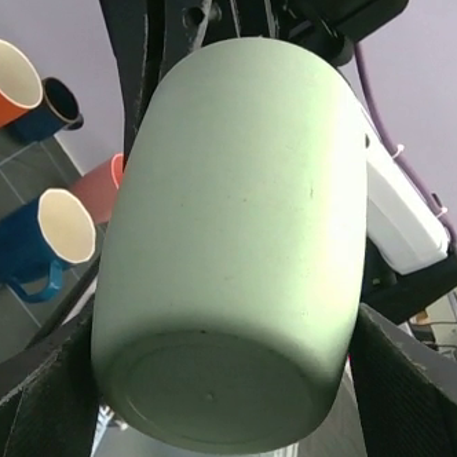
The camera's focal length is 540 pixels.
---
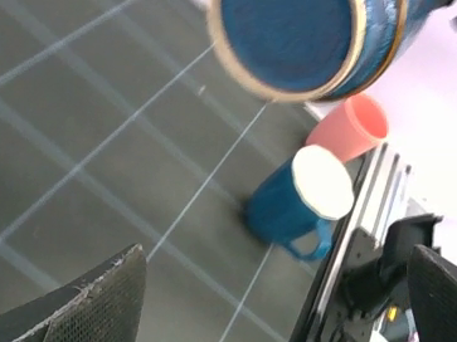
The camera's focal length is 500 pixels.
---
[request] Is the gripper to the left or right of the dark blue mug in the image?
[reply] left
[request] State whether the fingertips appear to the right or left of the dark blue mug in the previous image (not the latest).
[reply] right
